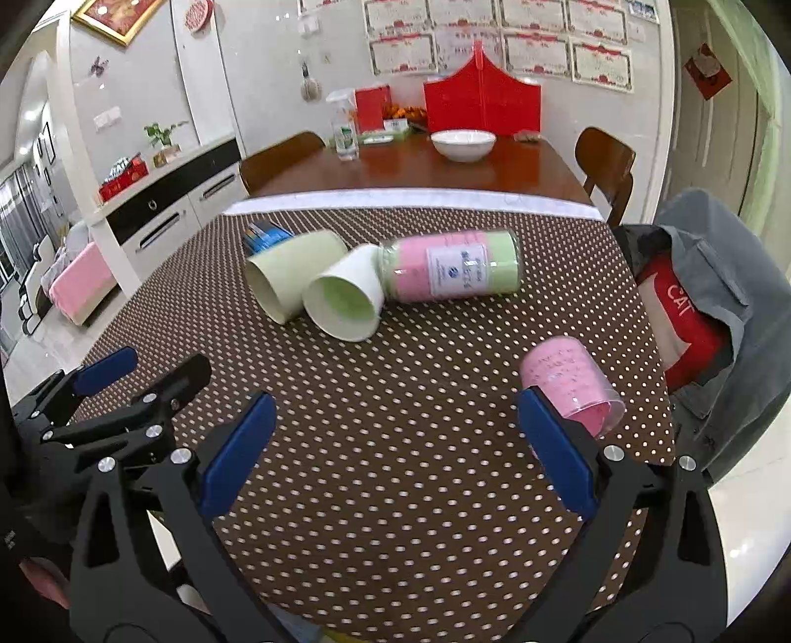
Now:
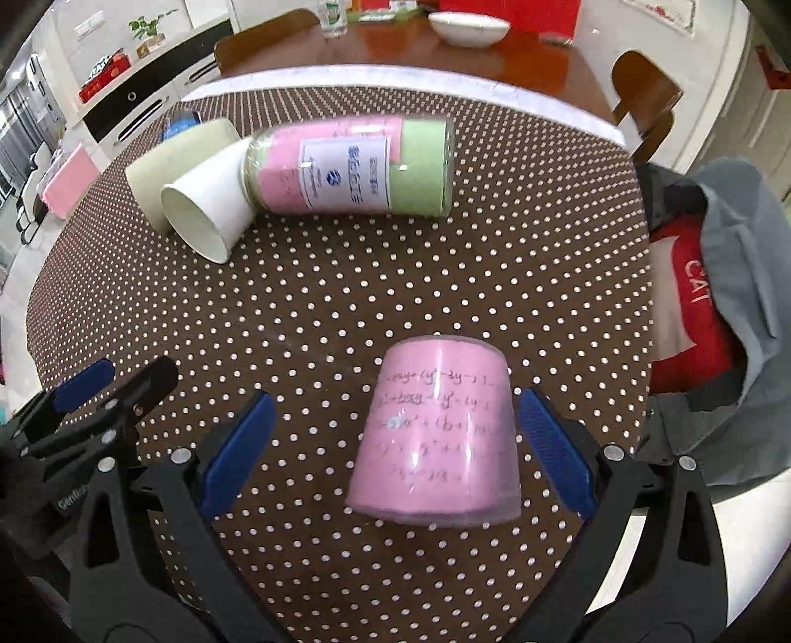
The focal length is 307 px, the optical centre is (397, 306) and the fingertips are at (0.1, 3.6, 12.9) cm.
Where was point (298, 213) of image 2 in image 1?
[417, 300]
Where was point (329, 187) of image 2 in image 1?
[450, 278]
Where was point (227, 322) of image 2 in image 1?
[380, 380]
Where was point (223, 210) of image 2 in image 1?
[375, 297]
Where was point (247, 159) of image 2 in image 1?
[383, 260]
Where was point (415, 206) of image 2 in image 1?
[502, 286]
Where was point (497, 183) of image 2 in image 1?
[532, 268]
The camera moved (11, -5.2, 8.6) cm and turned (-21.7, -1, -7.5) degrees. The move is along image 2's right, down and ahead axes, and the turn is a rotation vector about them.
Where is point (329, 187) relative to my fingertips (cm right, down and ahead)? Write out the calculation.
Match in image 1: (450, 278)
Lens distortion: small
Corrected for the turn = (450, 278) rotated by (21.7, 1, 7.5) degrees = (474, 159)
Parallax in x = 474 - 329 = 145 px
Pixels from centre = 474 - 397 = 77 px
Depth = (focal length × move right - pixels from centre × move ahead) / parallax = (307 × 11 - 77 × 8.6) / 145 = (3377 - 662.2) / 145 = 2714.8 / 145 = 18.7 cm
Right of the camera ≈ -4.5 cm
Down from the camera ≈ -7.9 cm
Offset = (right, down, depth) - fingertips = (-4.5, -7.9, 18.7) - (0.1, 3.6, 12.9) = (-4.6, -11.5, 5.8) cm
If I closed now, would that point be between the fingertips? no
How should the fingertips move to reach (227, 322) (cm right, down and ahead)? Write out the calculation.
Match in image 1: (380, 380)
Lens distortion: too large to triangulate
Depth by eye ≈ 19.4 cm
Right of the camera ≈ -12.1 cm
Down from the camera ≈ 1.1 cm
Offset = (right, down, depth) - fingertips = (-12.1, 1.1, 19.4) - (0.1, 3.6, 12.9) = (-12.2, -2.5, 6.5) cm
If I closed now, would that point be between the fingertips? no
